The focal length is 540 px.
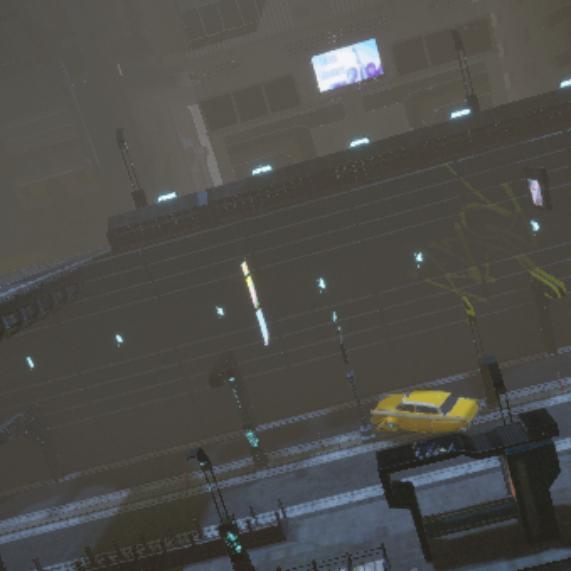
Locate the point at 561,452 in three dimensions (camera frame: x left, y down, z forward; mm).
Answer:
(-11333, 6763, 21378)

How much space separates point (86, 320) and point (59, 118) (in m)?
20.7

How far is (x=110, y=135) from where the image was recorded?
44.8 m

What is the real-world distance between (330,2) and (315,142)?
35.2 feet

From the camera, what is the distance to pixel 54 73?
43.1 metres

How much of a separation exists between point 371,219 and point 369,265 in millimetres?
2591

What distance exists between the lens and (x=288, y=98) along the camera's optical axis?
42696 millimetres

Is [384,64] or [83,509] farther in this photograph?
[384,64]

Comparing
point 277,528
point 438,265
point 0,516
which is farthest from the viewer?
point 0,516

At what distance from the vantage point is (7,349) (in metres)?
33.4

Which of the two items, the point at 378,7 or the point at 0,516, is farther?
the point at 378,7

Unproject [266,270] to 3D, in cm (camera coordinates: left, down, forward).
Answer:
(89, -94, 3052)

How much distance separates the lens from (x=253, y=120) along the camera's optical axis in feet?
142

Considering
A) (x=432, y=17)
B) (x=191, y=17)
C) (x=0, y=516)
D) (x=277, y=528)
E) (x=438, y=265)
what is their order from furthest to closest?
(x=191, y=17)
(x=432, y=17)
(x=0, y=516)
(x=438, y=265)
(x=277, y=528)

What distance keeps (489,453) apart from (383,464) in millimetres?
3483

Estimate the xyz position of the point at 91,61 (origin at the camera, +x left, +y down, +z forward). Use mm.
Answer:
(15175, -17957, 43673)

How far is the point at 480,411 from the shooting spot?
24020mm

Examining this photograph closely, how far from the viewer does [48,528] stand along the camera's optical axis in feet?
96.8

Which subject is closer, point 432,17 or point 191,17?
point 432,17

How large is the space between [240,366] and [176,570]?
37.9ft

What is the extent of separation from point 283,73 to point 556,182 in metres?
23.6

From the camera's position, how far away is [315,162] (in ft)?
97.5

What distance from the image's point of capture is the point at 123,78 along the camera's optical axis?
152ft
